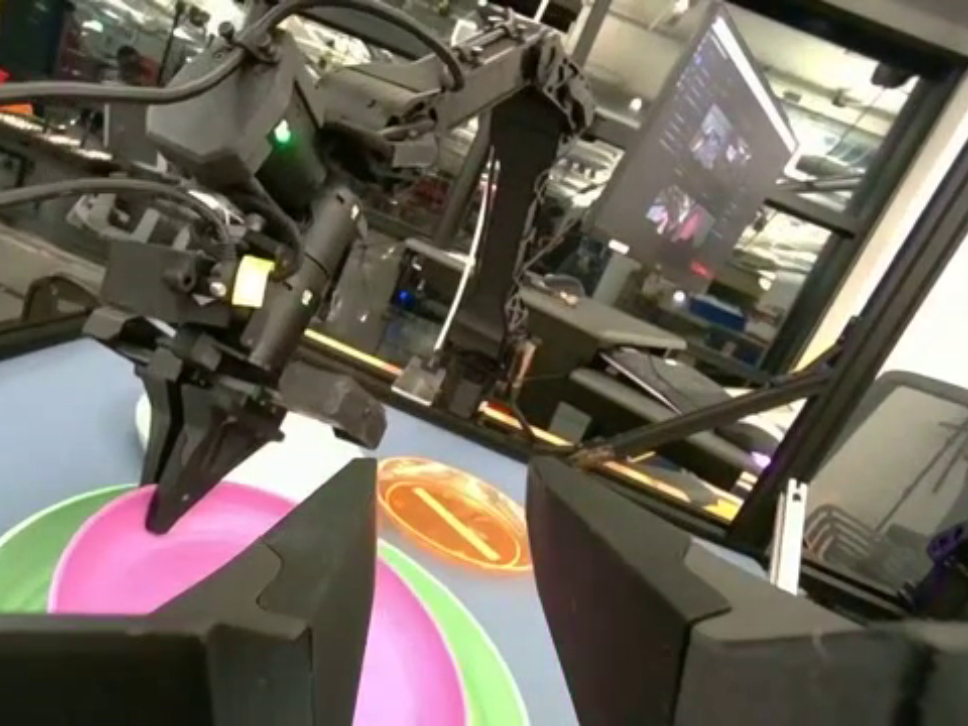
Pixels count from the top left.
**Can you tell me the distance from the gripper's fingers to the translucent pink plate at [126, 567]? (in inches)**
About 10.1 in.

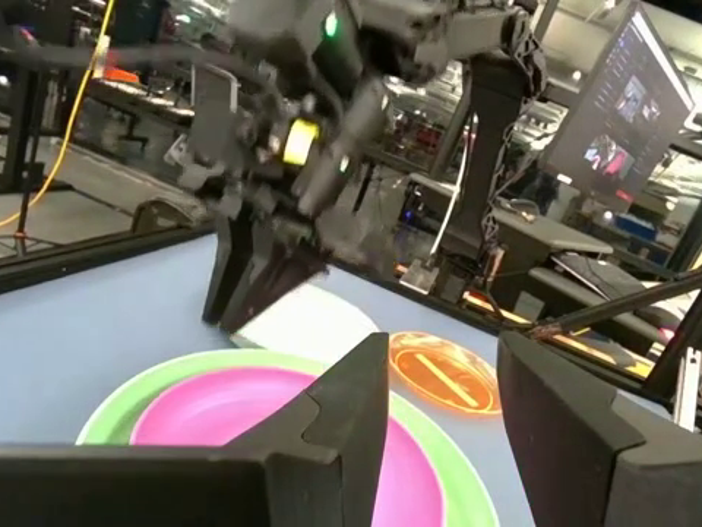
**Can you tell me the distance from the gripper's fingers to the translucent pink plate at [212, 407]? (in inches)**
About 10.2 in.

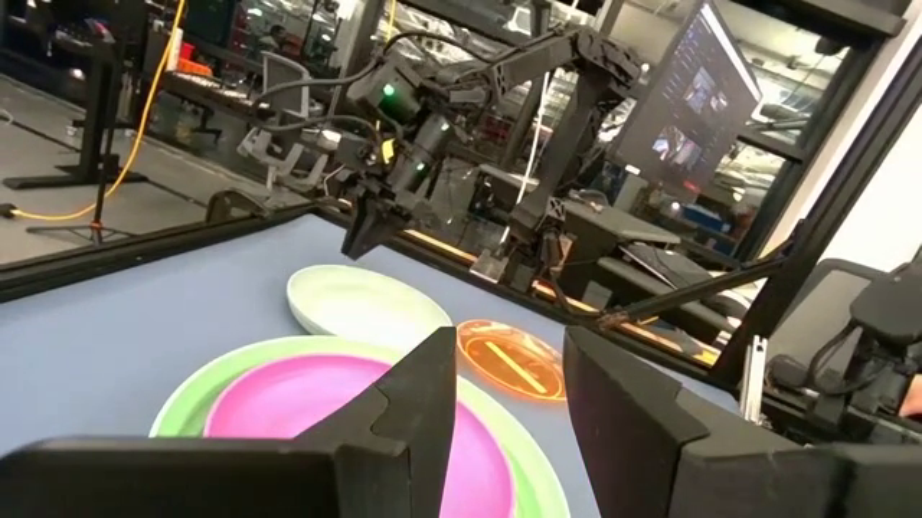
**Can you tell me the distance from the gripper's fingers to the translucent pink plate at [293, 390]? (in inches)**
About 10.3 in.

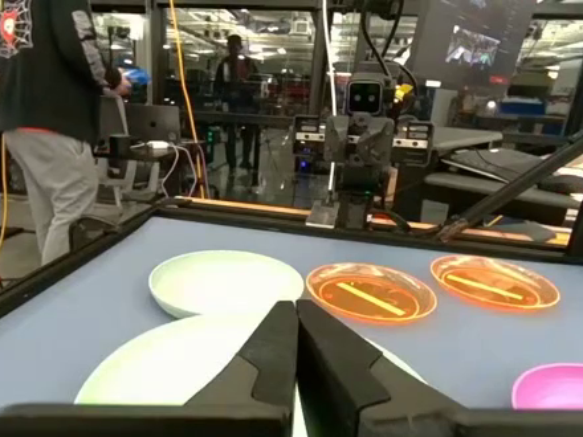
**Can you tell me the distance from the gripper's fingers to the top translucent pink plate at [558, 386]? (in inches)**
About 14.2 in.

